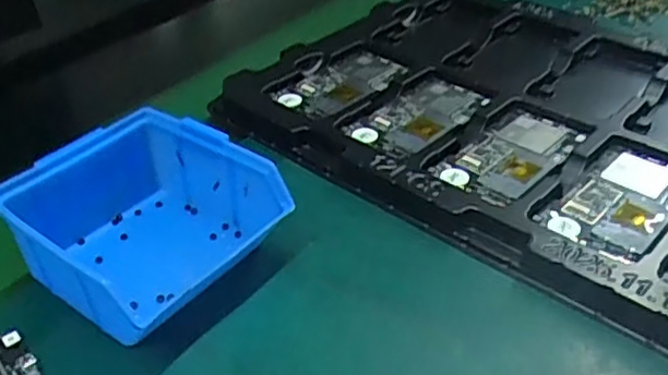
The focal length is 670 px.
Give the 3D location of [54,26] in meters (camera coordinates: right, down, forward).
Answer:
(-0.538, -0.310, 1.287)

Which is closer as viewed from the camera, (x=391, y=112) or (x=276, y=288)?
(x=276, y=288)

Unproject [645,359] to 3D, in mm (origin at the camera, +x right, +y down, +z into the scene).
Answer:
(167, 92, 359)

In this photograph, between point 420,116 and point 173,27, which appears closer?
point 420,116

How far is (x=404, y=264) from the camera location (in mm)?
424

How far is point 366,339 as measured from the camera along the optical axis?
38.3 centimetres

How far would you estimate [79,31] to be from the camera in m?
1.297

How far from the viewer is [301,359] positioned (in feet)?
1.215

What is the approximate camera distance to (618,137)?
50.0 cm

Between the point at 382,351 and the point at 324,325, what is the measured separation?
39mm

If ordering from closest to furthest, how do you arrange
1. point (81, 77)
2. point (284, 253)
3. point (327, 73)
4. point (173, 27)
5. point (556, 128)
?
point (284, 253) → point (556, 128) → point (327, 73) → point (173, 27) → point (81, 77)

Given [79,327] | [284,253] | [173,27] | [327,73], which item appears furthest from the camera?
[173,27]

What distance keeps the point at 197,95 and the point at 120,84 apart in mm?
176

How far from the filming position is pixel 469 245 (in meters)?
0.427

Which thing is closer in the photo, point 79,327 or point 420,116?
point 79,327

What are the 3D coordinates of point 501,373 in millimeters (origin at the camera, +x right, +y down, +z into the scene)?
(90, 100, 358)

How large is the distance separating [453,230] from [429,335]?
0.255 feet

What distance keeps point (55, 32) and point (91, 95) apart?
0.548ft

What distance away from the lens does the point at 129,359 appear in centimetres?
36.7

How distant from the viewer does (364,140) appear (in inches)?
19.96

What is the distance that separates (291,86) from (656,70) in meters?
0.321

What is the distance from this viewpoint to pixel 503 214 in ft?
1.402

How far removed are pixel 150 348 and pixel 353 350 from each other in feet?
0.372
